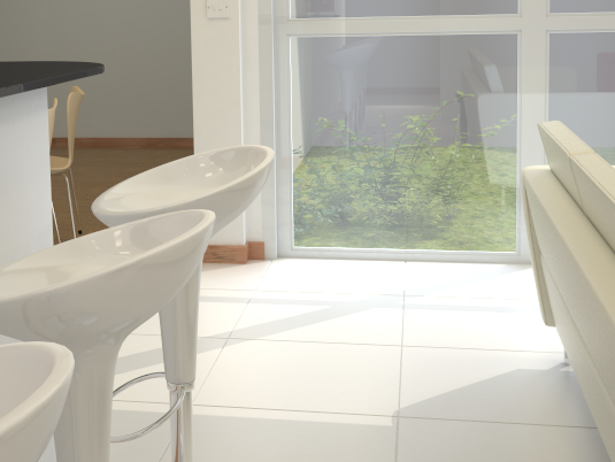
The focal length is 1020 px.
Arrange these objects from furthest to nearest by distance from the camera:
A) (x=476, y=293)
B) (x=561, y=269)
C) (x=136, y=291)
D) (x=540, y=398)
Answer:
(x=476, y=293) → (x=540, y=398) → (x=561, y=269) → (x=136, y=291)

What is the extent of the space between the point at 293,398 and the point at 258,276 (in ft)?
5.20

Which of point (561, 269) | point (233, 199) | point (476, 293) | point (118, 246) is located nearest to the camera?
point (118, 246)

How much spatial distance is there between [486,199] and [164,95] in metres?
4.87

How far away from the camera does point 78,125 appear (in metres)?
9.68

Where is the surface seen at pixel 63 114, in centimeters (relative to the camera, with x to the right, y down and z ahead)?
(-236, -112, 967)

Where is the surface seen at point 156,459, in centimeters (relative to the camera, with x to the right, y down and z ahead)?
(-46, 69, 315)

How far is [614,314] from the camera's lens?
6.93 ft

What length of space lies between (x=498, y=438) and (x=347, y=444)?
471 mm

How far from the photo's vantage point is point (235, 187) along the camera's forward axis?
2250mm

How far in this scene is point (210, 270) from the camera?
5266mm

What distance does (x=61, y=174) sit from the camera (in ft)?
18.5

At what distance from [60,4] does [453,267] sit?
5.64m

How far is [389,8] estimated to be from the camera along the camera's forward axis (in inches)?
204

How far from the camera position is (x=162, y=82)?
374 inches

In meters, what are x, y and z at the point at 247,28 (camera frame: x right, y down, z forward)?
(-0.31, -1.05, 5.22)

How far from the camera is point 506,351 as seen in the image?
162 inches

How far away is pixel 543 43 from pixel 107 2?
5.37m

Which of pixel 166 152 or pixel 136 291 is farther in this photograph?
pixel 166 152

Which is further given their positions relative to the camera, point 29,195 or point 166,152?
point 166,152

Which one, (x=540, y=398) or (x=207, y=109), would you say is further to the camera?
(x=207, y=109)

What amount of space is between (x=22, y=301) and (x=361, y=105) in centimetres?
395

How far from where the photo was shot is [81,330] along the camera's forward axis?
1.57 m
